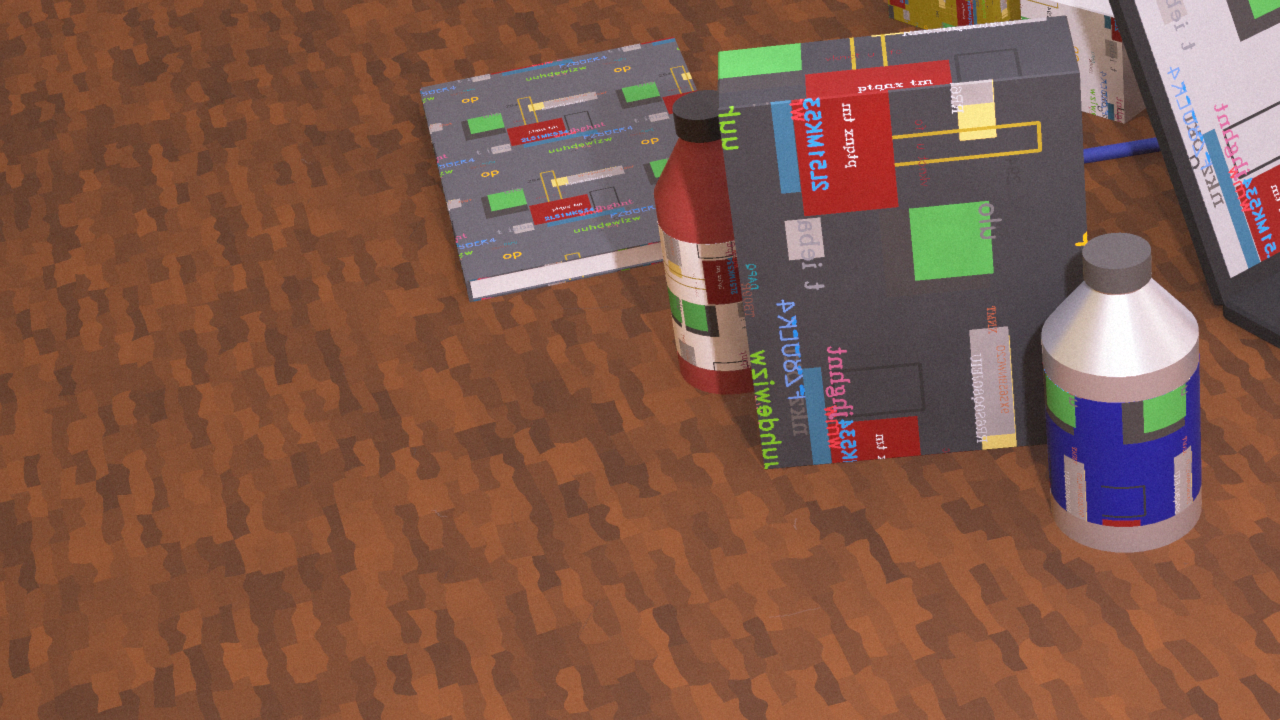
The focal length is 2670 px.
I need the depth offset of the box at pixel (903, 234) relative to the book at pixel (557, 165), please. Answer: I'd say -0.33 meters.
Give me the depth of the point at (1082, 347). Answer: Approximately 1.18 meters.
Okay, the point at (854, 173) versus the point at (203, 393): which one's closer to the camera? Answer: The point at (854, 173) is in front.
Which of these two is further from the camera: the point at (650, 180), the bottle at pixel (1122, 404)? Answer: The point at (650, 180) is further away.
